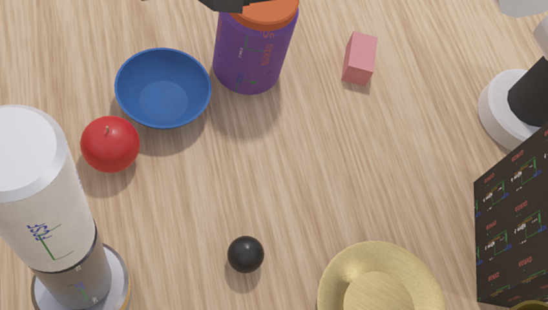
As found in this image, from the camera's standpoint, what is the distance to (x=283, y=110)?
0.70 m

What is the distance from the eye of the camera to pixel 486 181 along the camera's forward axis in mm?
669

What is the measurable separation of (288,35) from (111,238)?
0.964 ft

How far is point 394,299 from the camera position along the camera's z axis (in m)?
0.61

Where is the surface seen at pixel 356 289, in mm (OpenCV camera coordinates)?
(91, 149, 611)

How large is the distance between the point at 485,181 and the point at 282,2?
1.066ft

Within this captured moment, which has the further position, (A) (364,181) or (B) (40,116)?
(A) (364,181)

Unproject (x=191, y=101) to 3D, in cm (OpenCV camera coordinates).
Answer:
(-10.1, -6.6, 67.7)

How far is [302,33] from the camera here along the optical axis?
30.06 inches

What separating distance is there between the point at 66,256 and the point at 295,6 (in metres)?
0.37

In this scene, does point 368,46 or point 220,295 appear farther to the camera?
point 368,46

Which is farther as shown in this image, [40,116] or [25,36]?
[25,36]

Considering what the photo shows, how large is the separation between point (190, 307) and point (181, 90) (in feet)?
0.87

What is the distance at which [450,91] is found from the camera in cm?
76.3

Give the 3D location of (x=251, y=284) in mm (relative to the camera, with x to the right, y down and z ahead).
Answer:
(-24, 140, 597)

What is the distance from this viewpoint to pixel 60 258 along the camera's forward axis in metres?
0.35

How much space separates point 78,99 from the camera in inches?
25.94

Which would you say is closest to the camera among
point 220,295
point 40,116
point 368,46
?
point 40,116

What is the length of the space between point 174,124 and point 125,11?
0.20 meters

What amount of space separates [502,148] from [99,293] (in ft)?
1.77

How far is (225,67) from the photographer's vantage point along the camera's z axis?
663mm

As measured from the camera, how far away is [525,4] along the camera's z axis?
1.148 feet

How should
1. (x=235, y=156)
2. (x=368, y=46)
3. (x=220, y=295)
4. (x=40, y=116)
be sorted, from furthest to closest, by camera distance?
(x=368, y=46)
(x=235, y=156)
(x=220, y=295)
(x=40, y=116)
